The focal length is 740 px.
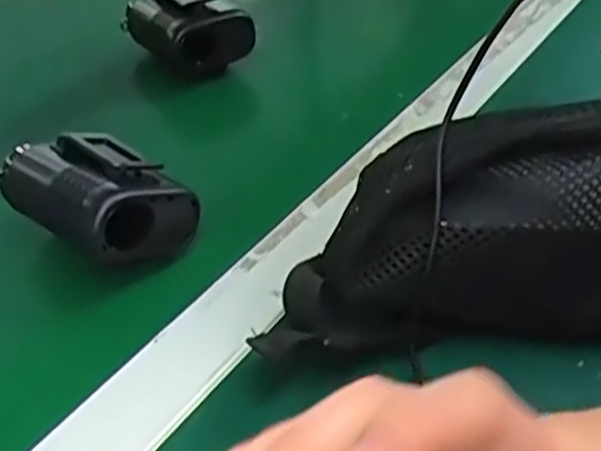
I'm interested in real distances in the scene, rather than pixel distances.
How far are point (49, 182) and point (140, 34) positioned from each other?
0.22 meters

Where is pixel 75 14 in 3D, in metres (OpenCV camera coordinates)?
(-0.380, -0.357, 1.258)

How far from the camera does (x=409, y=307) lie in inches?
12.72

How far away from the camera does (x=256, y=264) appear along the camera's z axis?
381 mm

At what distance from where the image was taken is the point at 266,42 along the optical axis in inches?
45.50

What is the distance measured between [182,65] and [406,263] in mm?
288

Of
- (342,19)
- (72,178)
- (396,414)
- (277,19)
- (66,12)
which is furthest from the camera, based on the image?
(342,19)

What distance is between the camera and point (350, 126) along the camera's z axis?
122.1 cm

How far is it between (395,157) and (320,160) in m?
0.90

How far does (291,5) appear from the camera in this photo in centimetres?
110.4

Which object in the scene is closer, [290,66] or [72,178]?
[72,178]

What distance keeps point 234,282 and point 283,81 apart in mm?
858

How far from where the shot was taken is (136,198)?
1.162 ft

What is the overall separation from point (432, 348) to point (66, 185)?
191 mm

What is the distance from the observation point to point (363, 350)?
0.32m

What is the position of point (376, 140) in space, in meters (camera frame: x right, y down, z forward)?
(0.048, -0.054, 0.471)

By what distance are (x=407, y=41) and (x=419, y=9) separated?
0.228 feet

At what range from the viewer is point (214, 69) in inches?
21.68

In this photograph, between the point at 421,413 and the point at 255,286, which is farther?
the point at 255,286

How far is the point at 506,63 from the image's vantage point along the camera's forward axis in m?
0.55

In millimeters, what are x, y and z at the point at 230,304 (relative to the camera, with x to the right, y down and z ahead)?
(-33, 38, 356)

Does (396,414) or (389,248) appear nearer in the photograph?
(396,414)

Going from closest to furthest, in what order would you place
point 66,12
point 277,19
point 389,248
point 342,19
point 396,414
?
1. point 396,414
2. point 389,248
3. point 277,19
4. point 66,12
5. point 342,19
